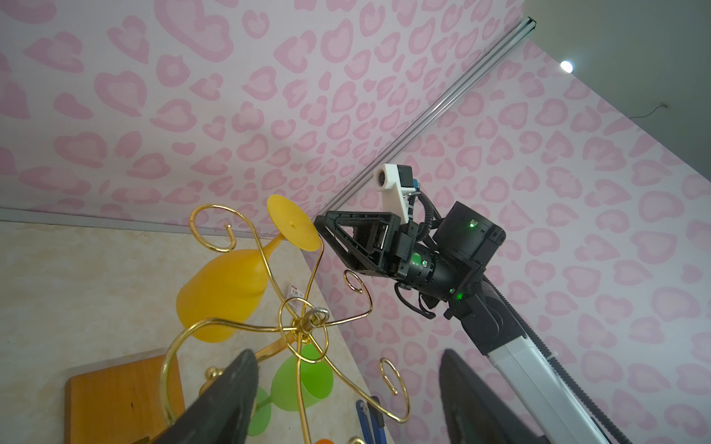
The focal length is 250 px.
Question: What's the camera's distance to point [518, 233]? Measure in cm. Answer in JSON.
Answer: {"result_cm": 68.0}

Question: Seen from the camera, which is farther off, point [292, 211] or point [336, 102]? Answer in JSON.
Answer: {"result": "point [336, 102]"}

Question: Tell me the distance between the camera and point [324, 279]. Measure in cm. Answer in JSON.
Answer: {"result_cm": 93.5}

Question: I'm trying to figure out if point [557, 134] or point [188, 194] is closer to the camera. Which? Answer in JSON.
Answer: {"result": "point [188, 194]"}

Question: I'd like the distance from the camera to point [575, 257]. Measure in cm. Answer in JSON.
Answer: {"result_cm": 62.2}

Question: Any idea how far point [557, 134] is from point [324, 279]? Measure in cm. Answer in JSON.
Answer: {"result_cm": 81.5}

Question: How far is point [336, 102] to point [575, 257]? Measure in cm. Answer in JSON.
Answer: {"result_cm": 69.1}

